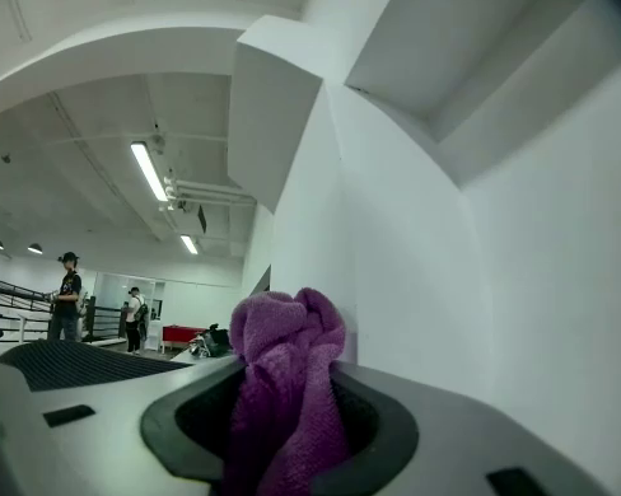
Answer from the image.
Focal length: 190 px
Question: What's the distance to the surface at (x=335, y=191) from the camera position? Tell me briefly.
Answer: Estimated at 18.1 centimeters.

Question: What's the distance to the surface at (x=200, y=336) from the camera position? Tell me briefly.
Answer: Estimated at 159.8 centimeters.

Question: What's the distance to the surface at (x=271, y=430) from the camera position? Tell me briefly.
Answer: Estimated at 6.9 centimeters.

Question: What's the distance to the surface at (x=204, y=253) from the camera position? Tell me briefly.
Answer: Estimated at 419.0 centimeters.

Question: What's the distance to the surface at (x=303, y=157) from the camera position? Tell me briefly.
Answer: Estimated at 31.6 centimeters.

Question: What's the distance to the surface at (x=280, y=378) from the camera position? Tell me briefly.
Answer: Estimated at 7.8 centimeters.

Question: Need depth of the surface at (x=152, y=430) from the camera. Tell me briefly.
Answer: 2.9 centimeters.

